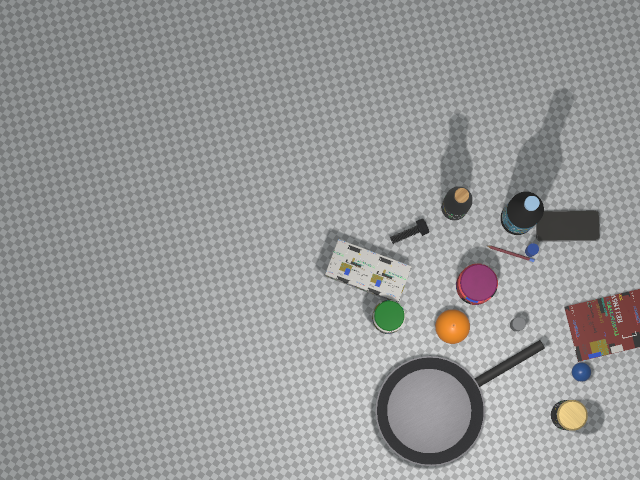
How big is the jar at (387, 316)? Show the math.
Actual span ≈ 7.4 cm
Edge pixels: (376, 328), (400, 304)
Span in the image = sqrt((400 - 376)^2 + (328 - 304)^2) = 34 px
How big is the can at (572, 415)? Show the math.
Actual span ≈ 8.0 cm
Edge pixels: (551, 415), (587, 415)
Span in the image = 587 - 551 = 36 px
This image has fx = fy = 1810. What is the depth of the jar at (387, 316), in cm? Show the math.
Distance = focal length * actual span / span in the image = 1810 * 7.4 / 34 = 393.9 cm
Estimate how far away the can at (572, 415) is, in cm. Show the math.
Distance = focal length * actual span / span in the image = 1810 * 8.0 / 36 = 402.2 cm
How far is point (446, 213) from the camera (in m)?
4.001
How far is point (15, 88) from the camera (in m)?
4.093
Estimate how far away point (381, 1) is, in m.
4.106
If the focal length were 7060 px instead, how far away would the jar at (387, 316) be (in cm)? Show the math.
Distance = focal length * actual span / span in the image = 7060 * 7.4 / 34 = 1536.6 cm
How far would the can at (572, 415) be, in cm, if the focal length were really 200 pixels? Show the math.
Distance = focal length * actual span / span in the image = 200 * 8.0 / 36 = 44.4 cm
